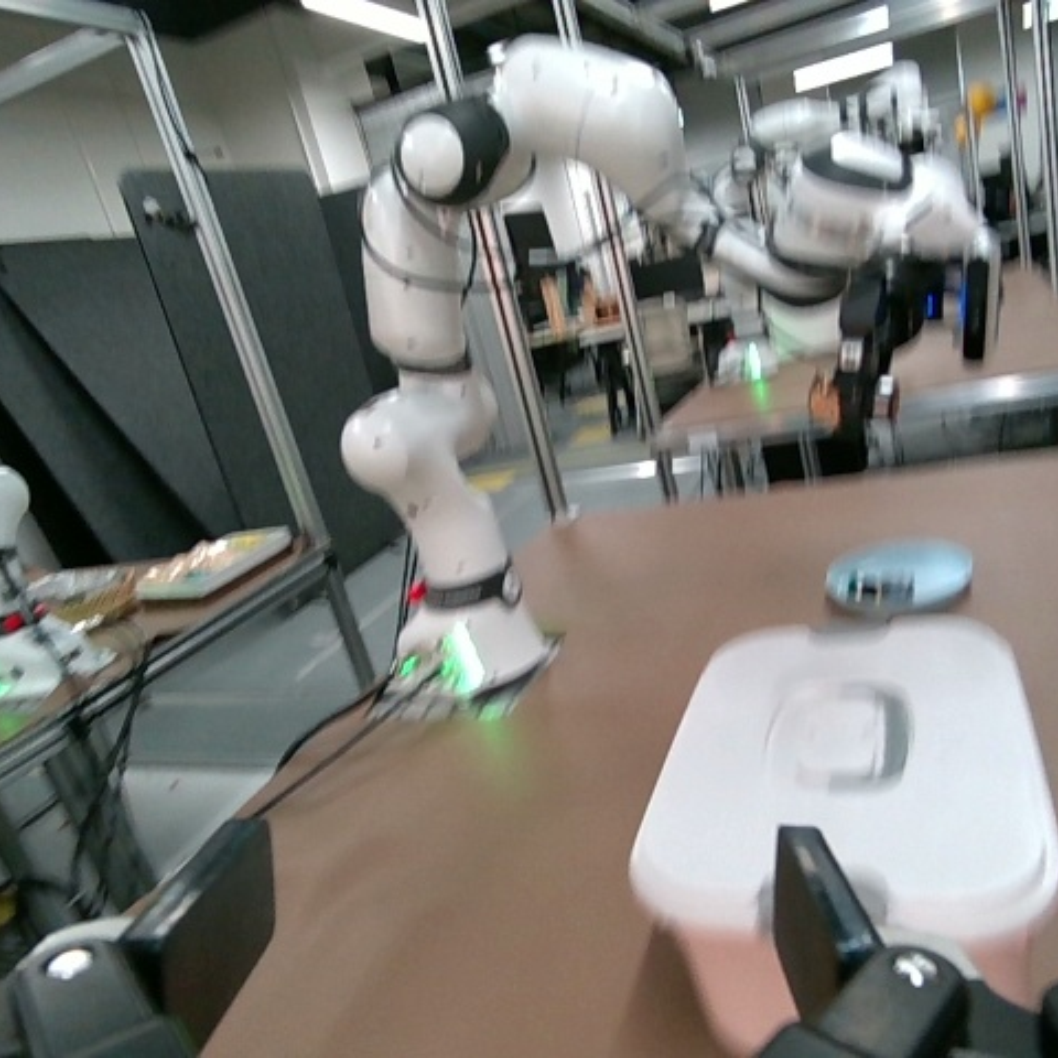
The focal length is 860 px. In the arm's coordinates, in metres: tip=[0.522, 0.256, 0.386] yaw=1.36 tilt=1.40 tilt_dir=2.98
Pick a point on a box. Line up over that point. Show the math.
Box: at (871, 827)
Where the gripper would land: below the image
Error right in the image ≈ 0.112 m
Error up in the image ≈ 0.228 m
Image right, in the arm's axes = (cos(yaw), sin(yaw)) = (cos(1.36), sin(1.36)) = (0.209, 0.978)
Image up, in the arm's axes = (-sin(yaw), cos(yaw)) = (-0.978, 0.209)
Move = error right · image right + error up · image up = 0.112 · (0.209, 0.978) + 0.228 · (-0.978, 0.209) = (-0.200, 0.157) m
New position = tip + move = (0.522, 0.256) + (-0.200, 0.157) = (0.322, 0.413) m
Distance to move = √((-0.200)² + 0.157²) = 0.254 m
Lined up before the move (within 0.02 m)? 0.254 ≥ 0.02, so no
